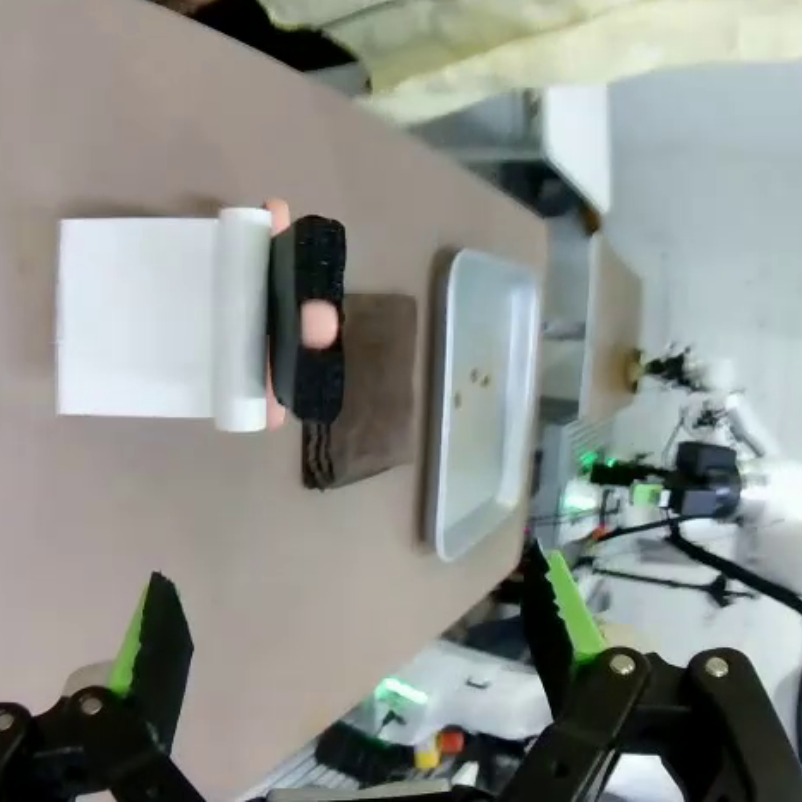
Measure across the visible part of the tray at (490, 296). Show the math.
Physical span ≈ 36.5 cm
Edge pixels: (470, 546), (491, 257)
Span in the image = sqrt((491 - 470)^2 + (546 - 257)^2) = 290 px
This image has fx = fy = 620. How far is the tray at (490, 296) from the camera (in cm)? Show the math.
Distance = focal length * physical span / span in the image = 620 * 36.5 / 290 = 78.0 cm
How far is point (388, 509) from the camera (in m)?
0.627
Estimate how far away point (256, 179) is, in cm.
40.8
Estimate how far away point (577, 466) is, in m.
2.114
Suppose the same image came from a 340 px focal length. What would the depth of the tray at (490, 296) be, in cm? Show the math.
Distance = focal length * physical span / span in the image = 340 * 36.5 / 290 = 42.8 cm
